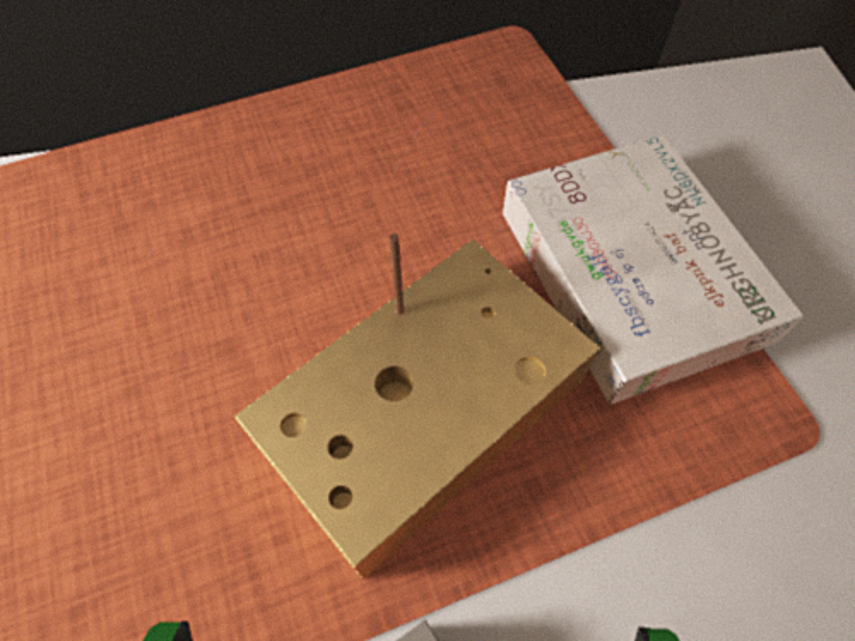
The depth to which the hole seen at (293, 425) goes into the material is 0.5cm.
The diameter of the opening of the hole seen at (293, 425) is 1.4cm.
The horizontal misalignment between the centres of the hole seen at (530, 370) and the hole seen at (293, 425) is 13.1cm.
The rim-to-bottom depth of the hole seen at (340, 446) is 1.8cm.
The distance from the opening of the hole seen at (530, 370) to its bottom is 0.3cm.
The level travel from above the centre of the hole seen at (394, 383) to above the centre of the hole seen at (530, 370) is 7.5cm.
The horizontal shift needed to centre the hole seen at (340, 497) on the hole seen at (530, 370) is 12.2cm.
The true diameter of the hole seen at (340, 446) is 1.3cm.
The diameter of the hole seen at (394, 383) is 2.1cm.
